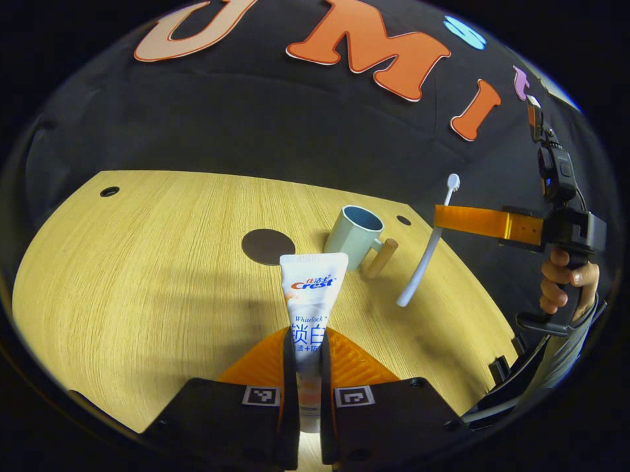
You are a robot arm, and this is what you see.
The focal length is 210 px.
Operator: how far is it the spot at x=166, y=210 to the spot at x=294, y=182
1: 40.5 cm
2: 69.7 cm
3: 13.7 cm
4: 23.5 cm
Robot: 1
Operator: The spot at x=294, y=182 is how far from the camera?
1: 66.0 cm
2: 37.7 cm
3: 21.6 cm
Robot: 1
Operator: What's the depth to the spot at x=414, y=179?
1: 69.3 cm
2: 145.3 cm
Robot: 1
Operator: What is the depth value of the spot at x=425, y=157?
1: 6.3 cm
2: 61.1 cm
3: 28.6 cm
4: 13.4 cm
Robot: 2
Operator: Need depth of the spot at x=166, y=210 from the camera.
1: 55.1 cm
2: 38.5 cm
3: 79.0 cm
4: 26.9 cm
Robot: 2
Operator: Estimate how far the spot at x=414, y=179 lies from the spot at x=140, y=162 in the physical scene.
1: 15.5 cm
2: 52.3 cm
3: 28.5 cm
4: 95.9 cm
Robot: 4
